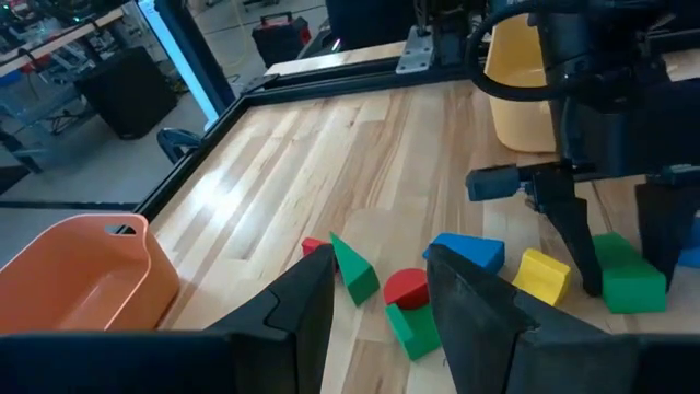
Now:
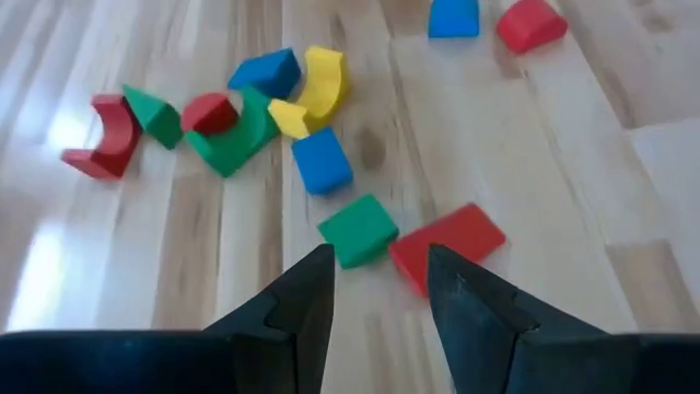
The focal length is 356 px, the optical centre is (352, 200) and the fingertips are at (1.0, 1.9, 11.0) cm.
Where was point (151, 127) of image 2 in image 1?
[352, 286]
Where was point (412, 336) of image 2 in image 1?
out of view
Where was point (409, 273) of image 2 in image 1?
out of view
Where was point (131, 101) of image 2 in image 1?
[338, 254]
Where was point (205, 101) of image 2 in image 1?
[407, 278]
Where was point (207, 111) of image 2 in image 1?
[409, 290]
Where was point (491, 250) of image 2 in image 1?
out of view
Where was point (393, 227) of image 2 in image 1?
out of view
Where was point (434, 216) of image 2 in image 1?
out of view
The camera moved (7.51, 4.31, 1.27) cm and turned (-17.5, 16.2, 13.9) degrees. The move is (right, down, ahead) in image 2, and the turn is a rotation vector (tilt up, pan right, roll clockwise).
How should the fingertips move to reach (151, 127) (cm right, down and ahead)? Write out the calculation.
In image 1: (352, 286)
Lens distortion: small
With the camera's turn undone = (352, 286) rotated by (17.5, -16.2, -13.9) degrees = (258, 187)
Parallax in x = 258 − 151 = 107 px
Pixels from centre = 258 − 352 = -94 px
Depth = (focal length × move right − pixels from centre × move ahead) ÷ parallax = (356 × 7.51 − (-94) × 1.27) ÷ 107 = (2673.56 − (-119.38)) ÷ 107 = 2792.94 ÷ 107 = 26.1 cm
Right of the camera ≈ -14.9 cm
Down from the camera ≈ -5.4 cm
From the fingertips = (right, down, depth) − fingertips = (-14.9, -5.4, 26.1) − (1.0, 1.9, 11.0) = (-15.9, -7.3, 15.1) cm
Between the fingers? no
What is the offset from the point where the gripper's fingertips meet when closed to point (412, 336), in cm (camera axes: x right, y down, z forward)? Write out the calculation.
In image 1: out of view, so can't triangulate
Depth ≈ 18.8 cm
Right of the camera = (x − centre x) × depth ÷ focal length = (412 − 352) × 18.8 ÷ 356 = 3.2 cm
Down from the camera = (y − centre y) × depth ÷ focal length = (336 − 200) × 18.8 ÷ 356 = 7.2 cm
From the fingertips = (right, down, depth) − fingertips = (3.2, 7.2, 18.8) − (1.0, 1.9, 11.0) = (2.2, 5.3, 7.8) cm
Between the fingers? no
